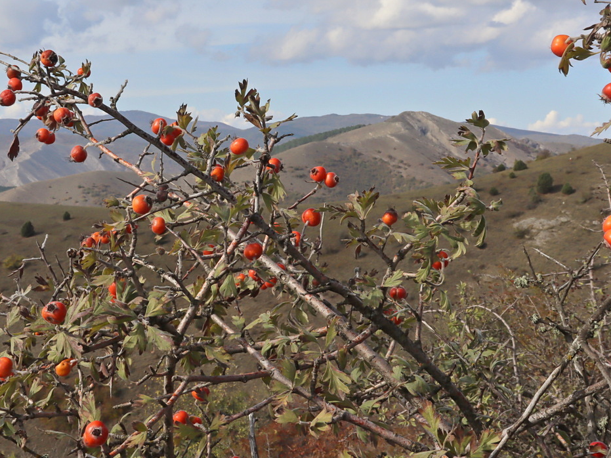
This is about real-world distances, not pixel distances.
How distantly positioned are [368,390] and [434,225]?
0.91 m

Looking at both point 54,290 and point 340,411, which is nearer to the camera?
point 340,411

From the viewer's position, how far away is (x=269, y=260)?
8.91 ft

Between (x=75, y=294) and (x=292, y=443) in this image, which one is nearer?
(x=75, y=294)

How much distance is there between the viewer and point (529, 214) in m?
55.0

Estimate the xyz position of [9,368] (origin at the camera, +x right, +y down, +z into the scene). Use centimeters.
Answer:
(-122, 57, 207)

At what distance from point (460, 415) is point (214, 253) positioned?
1434 millimetres

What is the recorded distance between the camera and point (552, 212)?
5426 centimetres

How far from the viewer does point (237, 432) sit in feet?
76.2

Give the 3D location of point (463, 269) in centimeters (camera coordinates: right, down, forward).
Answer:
(1382, 357, 4497)

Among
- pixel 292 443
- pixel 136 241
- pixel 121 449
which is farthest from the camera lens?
pixel 292 443

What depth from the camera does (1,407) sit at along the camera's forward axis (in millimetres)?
1894

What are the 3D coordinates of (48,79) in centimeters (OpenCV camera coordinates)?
(-112, -65, 224)

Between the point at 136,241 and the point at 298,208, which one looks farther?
the point at 298,208

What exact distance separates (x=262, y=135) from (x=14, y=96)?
4.07 ft

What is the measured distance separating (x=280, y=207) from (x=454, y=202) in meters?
0.85

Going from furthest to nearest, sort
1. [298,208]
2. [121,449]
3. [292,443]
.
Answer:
[292,443]
[298,208]
[121,449]

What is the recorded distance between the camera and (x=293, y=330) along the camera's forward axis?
2.39 m

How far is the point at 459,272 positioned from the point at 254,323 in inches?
1748

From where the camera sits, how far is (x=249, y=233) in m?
2.22

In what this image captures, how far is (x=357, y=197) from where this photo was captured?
2.76m

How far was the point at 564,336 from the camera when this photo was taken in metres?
2.08

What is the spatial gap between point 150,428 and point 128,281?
0.61m
